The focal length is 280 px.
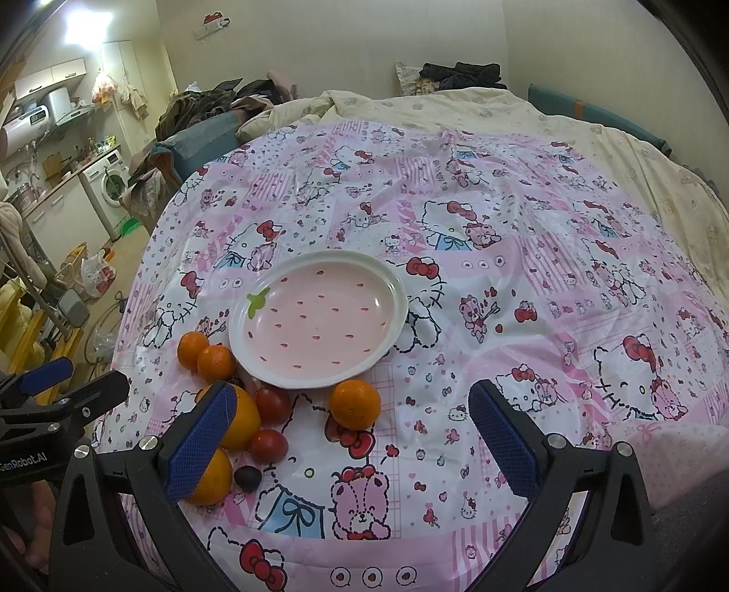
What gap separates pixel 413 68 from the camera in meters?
1.13

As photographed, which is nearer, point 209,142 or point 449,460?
point 449,460

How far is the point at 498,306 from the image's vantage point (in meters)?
0.29

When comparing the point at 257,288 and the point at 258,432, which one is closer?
the point at 258,432

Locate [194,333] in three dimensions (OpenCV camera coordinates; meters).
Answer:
(-0.181, 0.033, 0.284)

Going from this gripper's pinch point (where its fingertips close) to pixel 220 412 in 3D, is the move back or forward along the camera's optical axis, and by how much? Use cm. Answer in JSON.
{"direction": "back", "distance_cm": 3.5}

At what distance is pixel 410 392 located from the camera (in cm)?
23.7

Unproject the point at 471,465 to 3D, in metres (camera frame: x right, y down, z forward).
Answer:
(0.090, 0.122, 0.174)

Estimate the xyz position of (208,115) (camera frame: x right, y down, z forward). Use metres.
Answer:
(-0.479, -0.623, 0.688)

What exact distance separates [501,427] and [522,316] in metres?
0.24

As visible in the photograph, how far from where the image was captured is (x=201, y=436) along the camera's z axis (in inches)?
3.04

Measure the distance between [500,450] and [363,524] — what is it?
139 millimetres

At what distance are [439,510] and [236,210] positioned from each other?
1.859 feet

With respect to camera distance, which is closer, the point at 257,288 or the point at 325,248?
the point at 257,288

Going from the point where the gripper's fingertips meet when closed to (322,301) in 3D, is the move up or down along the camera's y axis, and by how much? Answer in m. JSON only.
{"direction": "up", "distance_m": 0.039}

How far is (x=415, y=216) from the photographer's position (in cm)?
42.9

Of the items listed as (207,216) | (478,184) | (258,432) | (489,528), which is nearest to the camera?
(489,528)

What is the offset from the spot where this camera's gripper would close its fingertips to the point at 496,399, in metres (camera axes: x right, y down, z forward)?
(0.051, -0.002, -0.041)

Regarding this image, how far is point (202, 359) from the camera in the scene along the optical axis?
10.26 inches

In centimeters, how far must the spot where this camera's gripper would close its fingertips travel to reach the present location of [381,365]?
13.9

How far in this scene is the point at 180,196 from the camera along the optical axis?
0.48 m

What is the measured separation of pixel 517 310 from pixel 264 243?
0.37m

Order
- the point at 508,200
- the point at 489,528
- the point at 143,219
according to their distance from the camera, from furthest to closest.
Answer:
the point at 143,219 > the point at 508,200 > the point at 489,528

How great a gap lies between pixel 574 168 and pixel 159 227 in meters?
0.98

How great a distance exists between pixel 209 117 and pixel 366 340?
914mm

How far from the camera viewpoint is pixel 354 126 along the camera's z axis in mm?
708

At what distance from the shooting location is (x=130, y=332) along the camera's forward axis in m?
0.36
